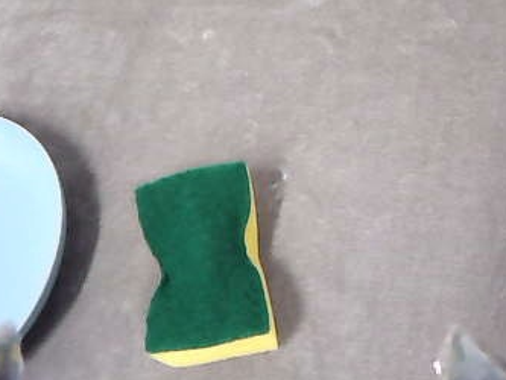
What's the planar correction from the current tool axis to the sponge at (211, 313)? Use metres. It's 0.011 metres to the left and 0.098 metres down.
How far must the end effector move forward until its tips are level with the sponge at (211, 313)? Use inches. Approximately 7.3 inches.
